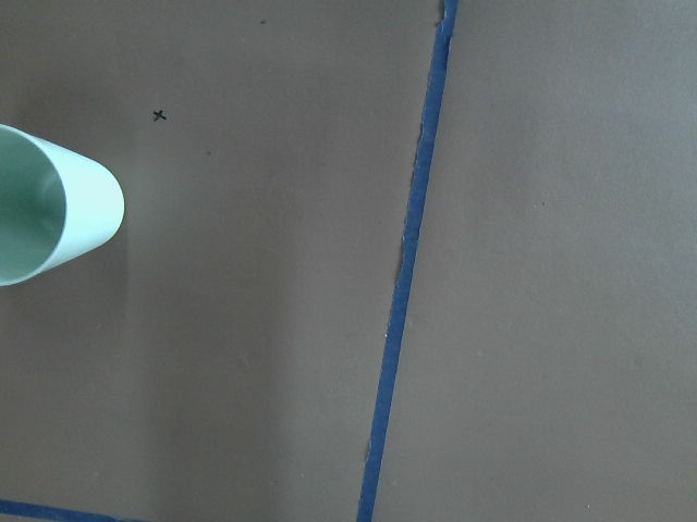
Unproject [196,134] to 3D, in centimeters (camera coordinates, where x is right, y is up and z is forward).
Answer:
(-9.4, 7.7, 30.9)

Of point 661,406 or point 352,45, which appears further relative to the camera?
point 661,406

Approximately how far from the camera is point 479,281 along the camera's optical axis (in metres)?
0.319

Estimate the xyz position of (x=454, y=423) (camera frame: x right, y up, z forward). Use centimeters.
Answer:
(6.8, -10.7, 32.9)

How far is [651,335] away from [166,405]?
0.317m

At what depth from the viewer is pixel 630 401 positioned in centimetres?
32.7

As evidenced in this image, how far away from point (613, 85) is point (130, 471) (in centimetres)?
39.4

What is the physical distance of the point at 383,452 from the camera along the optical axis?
0.331 metres

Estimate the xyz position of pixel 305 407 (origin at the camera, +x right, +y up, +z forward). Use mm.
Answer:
(-29, -97, 328)

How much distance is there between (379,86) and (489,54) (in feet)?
0.225

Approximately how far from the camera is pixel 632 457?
332 mm

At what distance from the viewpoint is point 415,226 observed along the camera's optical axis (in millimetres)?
315

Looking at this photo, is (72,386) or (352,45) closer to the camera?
(352,45)

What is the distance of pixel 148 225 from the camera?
0.315 m

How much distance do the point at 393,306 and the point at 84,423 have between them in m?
0.216

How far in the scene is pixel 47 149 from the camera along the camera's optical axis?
23.6 centimetres

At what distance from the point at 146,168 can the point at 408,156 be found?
0.162m

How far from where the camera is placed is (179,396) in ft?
1.073

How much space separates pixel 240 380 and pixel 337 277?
92mm

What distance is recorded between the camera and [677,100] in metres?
0.306
